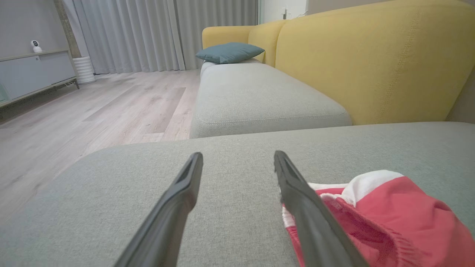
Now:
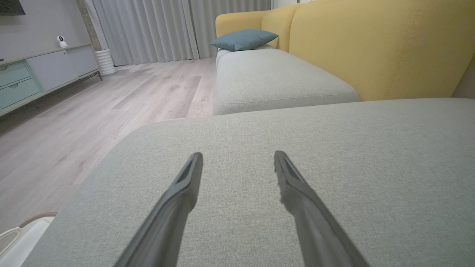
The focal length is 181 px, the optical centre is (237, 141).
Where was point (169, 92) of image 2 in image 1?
[150, 103]
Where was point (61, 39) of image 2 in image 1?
[35, 44]
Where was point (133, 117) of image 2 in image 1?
[106, 131]
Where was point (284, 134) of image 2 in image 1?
[269, 174]
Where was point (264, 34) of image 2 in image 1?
[250, 48]
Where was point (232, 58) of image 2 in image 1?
[216, 71]
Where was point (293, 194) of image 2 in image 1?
on the gripper
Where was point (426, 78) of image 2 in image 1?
[422, 100]
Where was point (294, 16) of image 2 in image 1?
[280, 31]
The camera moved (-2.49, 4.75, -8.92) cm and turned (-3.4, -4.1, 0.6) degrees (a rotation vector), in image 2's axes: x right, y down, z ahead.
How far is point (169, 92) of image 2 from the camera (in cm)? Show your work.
Same point in image 1: (150, 103)
Lens distortion: small
With the camera's turn undone = (150, 103) rotated by (3.4, 4.1, -0.6) degrees = (164, 94)
Disparity in x = 164 - 169 = -5 px, too small to triangulate
Estimated depth ≈ 188.0 cm
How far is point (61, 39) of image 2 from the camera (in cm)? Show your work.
Same point in image 1: (35, 44)
Lens distortion: too large to triangulate
Estimated depth ≈ 221.0 cm
